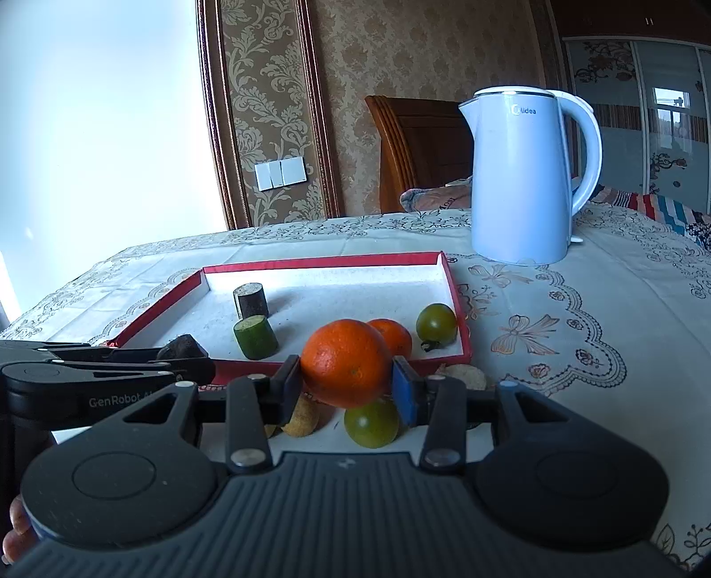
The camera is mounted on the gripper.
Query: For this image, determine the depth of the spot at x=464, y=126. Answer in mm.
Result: 1441 millimetres
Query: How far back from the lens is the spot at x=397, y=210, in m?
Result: 1.30 metres
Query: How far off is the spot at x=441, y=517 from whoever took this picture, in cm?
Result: 4 centimetres
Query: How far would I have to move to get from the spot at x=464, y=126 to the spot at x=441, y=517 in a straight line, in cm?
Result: 171 centimetres
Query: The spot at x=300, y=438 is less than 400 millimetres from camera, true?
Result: yep
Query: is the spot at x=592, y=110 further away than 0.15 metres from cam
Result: yep
